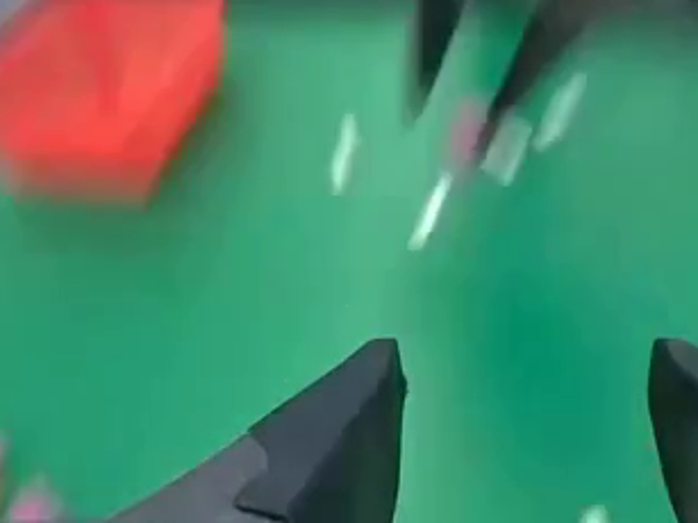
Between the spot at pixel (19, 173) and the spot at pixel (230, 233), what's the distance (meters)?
~0.140 m
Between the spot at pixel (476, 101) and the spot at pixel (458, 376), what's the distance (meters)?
~0.211 m
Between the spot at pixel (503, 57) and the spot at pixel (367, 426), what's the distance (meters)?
~0.457 m
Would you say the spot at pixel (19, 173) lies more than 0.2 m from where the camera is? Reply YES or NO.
YES.
